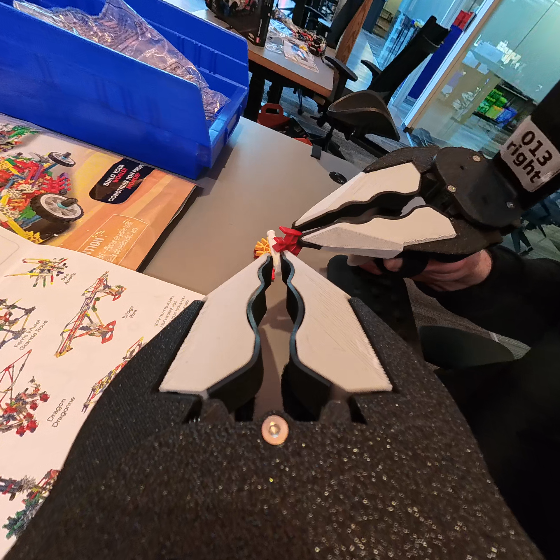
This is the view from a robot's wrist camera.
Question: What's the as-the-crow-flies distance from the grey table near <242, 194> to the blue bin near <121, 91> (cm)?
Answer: 14.4 cm

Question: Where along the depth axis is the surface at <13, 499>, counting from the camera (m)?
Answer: 0.103 m

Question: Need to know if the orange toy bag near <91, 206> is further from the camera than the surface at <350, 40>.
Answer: no

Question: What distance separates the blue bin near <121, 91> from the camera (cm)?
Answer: 21.3 cm

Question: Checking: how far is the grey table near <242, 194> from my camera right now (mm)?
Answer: 302 mm

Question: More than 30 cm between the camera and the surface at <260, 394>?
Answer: no

